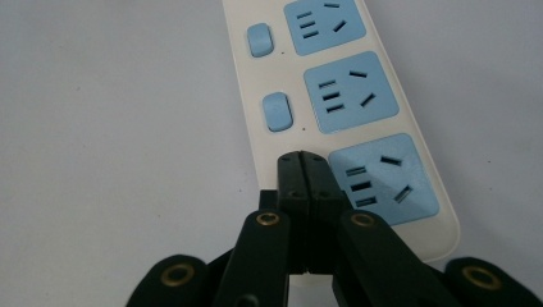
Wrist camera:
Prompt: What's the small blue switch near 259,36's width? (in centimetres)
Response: I'd put it at 1.2 centimetres.

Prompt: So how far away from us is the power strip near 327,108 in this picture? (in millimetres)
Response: Estimated at 122 millimetres.

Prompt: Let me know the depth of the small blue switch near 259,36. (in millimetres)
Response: 139 millimetres or so.

